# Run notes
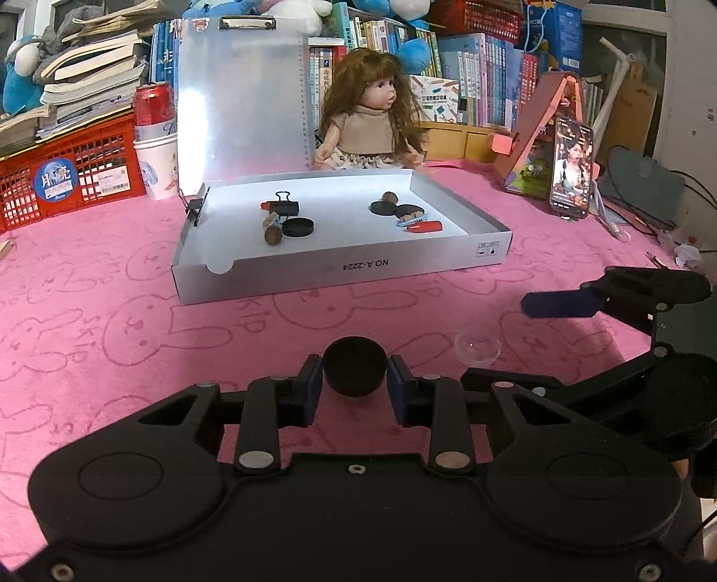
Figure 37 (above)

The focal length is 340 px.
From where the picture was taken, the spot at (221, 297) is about 9.3 inches away.
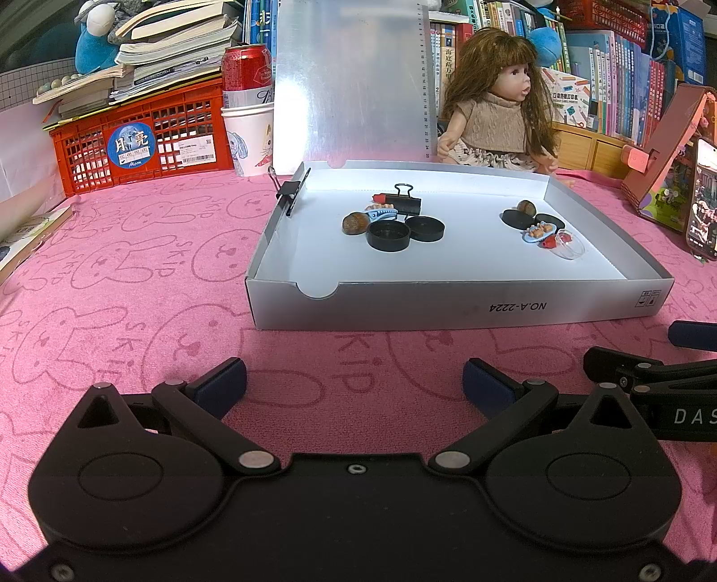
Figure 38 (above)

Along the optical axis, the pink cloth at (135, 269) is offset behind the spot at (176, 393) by 5.8 inches.
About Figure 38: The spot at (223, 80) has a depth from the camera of 13.5 inches.
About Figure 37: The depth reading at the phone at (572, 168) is 17.1 inches.
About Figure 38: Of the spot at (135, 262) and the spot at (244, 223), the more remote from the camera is the spot at (244, 223).
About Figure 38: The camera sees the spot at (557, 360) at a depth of 6.3 inches.
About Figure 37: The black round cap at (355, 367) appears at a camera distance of 6.5 inches.
